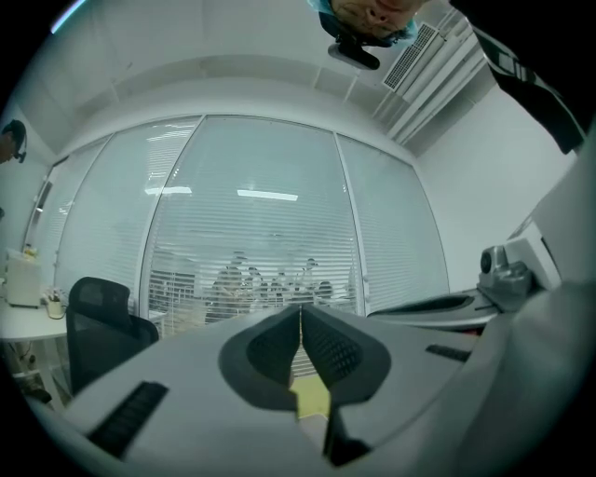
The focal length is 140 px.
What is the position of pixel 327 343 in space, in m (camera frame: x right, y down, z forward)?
(0.018, 0.067, 0.076)

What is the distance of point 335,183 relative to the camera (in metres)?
0.84

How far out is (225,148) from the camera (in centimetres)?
72.2

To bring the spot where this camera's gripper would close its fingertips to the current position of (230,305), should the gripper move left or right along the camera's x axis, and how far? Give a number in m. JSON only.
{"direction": "left", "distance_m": 0.291}

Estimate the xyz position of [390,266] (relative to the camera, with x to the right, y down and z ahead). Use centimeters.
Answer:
(55.2, 17.6, 75.1)

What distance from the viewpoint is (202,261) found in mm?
531

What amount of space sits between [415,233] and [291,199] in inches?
38.95

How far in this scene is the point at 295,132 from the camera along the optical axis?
2.986 feet

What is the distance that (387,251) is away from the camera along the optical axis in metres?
0.78

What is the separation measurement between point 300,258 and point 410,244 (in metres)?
0.83

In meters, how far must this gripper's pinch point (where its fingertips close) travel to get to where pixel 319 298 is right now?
0.55

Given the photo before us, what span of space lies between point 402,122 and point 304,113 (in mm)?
1209

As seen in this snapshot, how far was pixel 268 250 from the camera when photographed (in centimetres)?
61.5

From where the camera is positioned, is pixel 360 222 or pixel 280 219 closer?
pixel 280 219

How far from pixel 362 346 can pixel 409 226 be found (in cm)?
119.3

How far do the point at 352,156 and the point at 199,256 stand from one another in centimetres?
120.6

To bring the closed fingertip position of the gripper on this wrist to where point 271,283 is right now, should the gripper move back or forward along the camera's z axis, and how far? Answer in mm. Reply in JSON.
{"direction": "forward", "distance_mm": 468}

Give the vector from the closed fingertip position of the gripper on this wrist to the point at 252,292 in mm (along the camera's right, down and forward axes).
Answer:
(-202, 174, 441)

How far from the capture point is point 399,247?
0.82 m

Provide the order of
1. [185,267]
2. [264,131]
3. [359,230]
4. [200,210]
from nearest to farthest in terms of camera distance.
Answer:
[185,267] < [200,210] < [359,230] < [264,131]

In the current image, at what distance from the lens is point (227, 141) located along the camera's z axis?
743 millimetres

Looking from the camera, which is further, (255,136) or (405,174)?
(405,174)

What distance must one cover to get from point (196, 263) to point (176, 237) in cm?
16.0

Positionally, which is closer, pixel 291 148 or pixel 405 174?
pixel 291 148

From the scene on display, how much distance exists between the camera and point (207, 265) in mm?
531

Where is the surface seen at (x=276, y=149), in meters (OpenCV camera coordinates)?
(-0.147, -0.567, 0.809)

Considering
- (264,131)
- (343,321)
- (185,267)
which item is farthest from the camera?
(264,131)
